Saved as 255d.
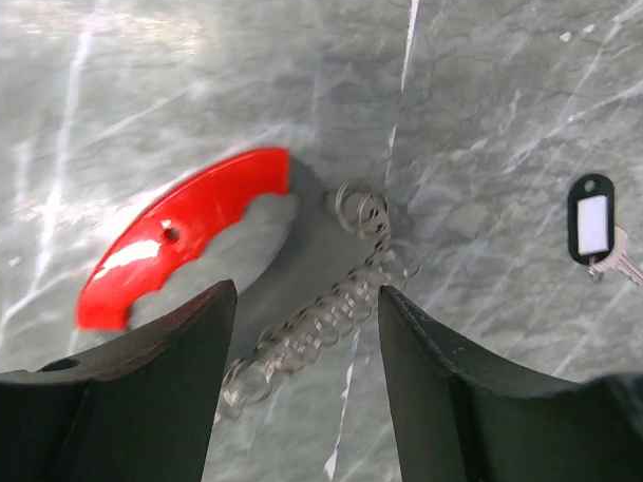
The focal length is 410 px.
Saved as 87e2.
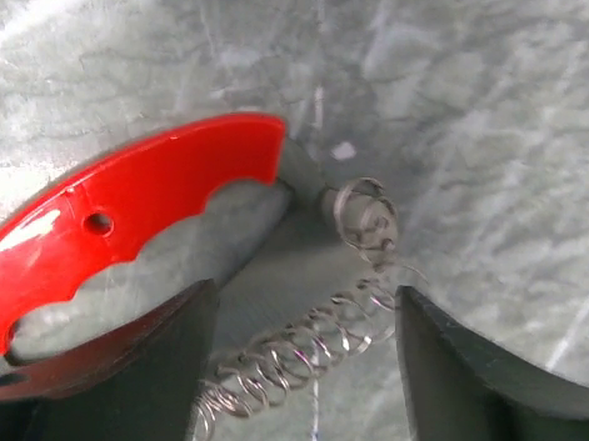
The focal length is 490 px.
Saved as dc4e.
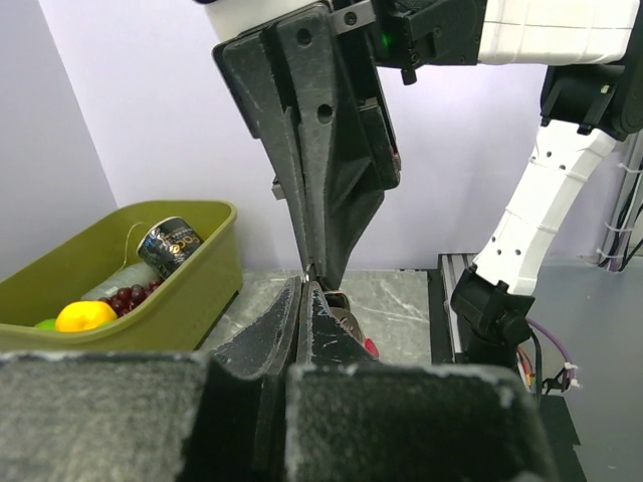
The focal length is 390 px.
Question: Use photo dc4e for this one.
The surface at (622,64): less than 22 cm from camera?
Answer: No.

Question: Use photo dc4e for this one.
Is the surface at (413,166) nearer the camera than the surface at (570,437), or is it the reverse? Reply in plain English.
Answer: Between the surface at (413,166) and the surface at (570,437), the one that comes first in depth is the surface at (570,437).

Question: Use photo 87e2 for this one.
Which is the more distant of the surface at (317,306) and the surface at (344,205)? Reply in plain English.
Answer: Of the two, the surface at (317,306) and the surface at (344,205), the farther is the surface at (317,306).

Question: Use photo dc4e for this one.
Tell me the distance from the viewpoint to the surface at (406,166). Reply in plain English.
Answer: The camera is separated from the surface at (406,166) by 72.7 cm.

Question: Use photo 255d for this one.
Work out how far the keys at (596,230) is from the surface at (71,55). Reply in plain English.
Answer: The distance separating the keys at (596,230) and the surface at (71,55) is roughly 24.6 cm.

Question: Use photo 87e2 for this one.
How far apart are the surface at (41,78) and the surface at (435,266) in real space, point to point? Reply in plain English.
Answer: The actual distance between the surface at (41,78) and the surface at (435,266) is close to 14.1 cm.

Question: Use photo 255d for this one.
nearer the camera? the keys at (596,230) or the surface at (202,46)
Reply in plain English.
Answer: Of the keys at (596,230) and the surface at (202,46), the one in front from the camera's view is the surface at (202,46).

